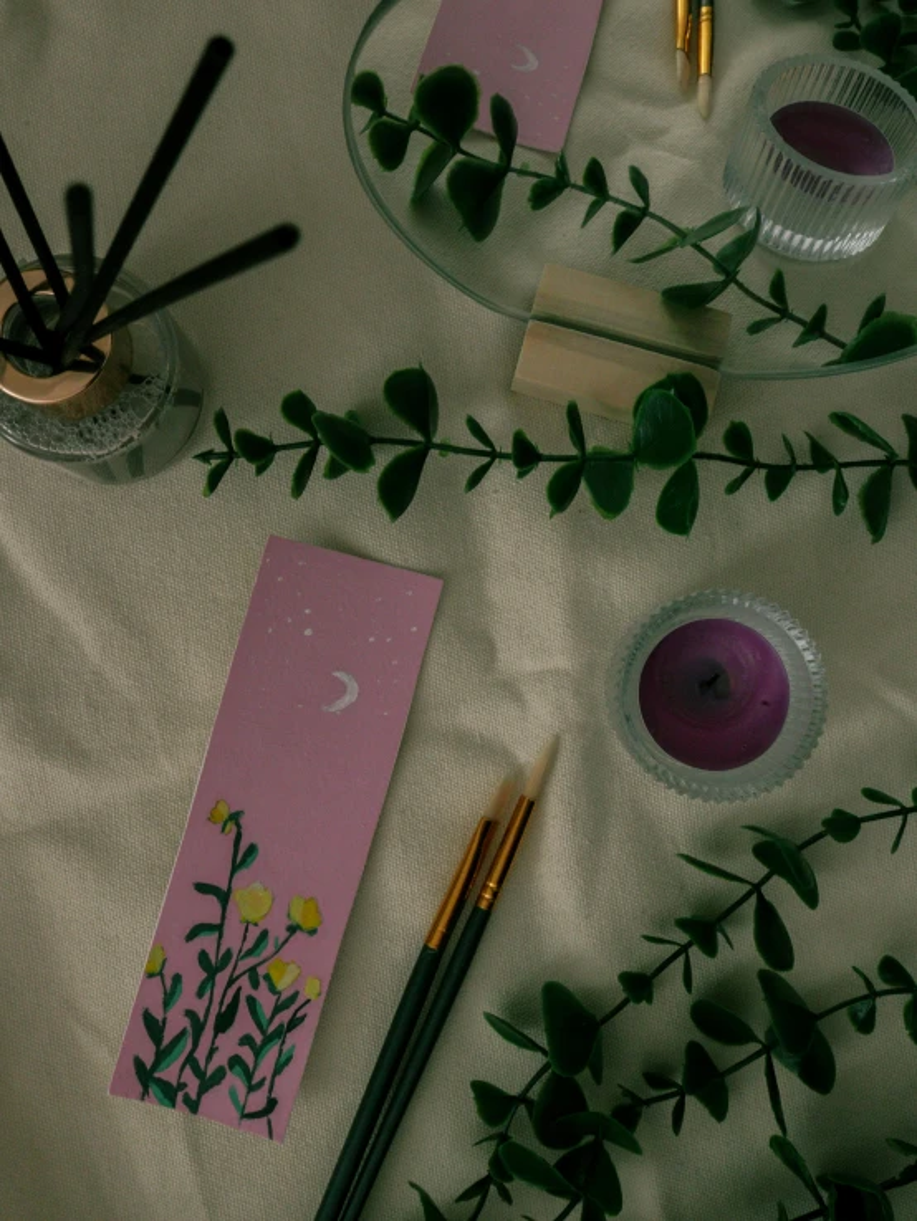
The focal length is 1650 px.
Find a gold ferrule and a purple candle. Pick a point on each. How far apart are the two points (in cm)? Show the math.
Gold ferrule: pixel (460, 884), depth ≈ 42.4 cm
Purple candle: pixel (714, 694), depth ≈ 42.9 cm
Difference in the image plane ≈ 8.2 cm
Depth difference = 42.9 - 42.4 = 0.5 cm
Straight-line distance = √(difference in the image plane² + depth difference²) = √(8.2² + 0.5²) = 8.2 cm
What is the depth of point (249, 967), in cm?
42.9
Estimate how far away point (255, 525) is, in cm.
43.4
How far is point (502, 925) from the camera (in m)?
0.430
